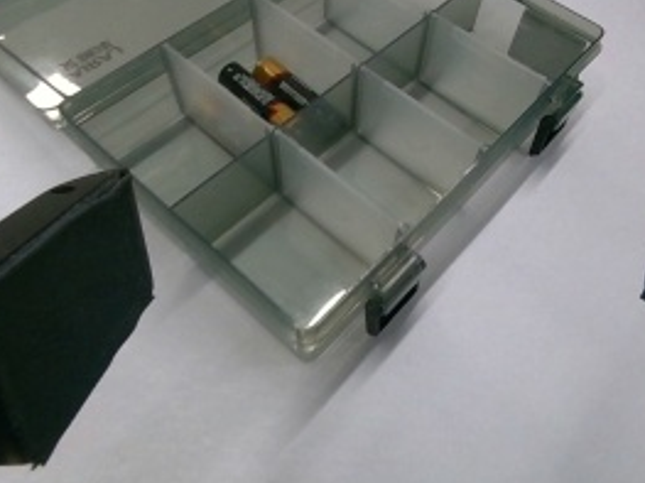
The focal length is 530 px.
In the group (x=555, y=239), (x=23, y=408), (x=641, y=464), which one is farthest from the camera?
(x=555, y=239)

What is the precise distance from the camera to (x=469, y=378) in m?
0.194

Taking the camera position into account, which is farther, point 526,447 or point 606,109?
point 606,109

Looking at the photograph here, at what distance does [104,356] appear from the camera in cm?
8.2

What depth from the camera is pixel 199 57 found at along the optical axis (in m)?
0.258

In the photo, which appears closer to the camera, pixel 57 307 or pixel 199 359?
pixel 57 307

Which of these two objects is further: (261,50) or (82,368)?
(261,50)

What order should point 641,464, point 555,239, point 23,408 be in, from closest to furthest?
point 23,408
point 641,464
point 555,239

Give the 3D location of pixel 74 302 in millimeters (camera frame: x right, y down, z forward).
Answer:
(-34, 8, 76)

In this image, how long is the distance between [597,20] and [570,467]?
25.2 cm

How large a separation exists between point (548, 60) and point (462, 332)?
152mm

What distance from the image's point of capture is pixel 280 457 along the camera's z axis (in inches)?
7.13

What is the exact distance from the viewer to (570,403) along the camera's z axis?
0.190 meters

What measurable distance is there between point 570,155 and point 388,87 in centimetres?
10.2

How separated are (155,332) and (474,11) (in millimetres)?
216

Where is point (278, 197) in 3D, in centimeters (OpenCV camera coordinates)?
(-1.8, -1.9, 23.2)

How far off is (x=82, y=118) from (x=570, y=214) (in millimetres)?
210

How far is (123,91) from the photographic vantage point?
0.226 metres

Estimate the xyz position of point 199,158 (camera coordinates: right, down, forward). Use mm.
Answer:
(-54, -37, 243)

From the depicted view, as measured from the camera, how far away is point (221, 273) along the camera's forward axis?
0.176m

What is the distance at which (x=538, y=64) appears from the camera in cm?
26.5

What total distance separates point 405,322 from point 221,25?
0.504 feet

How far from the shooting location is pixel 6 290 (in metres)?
0.063
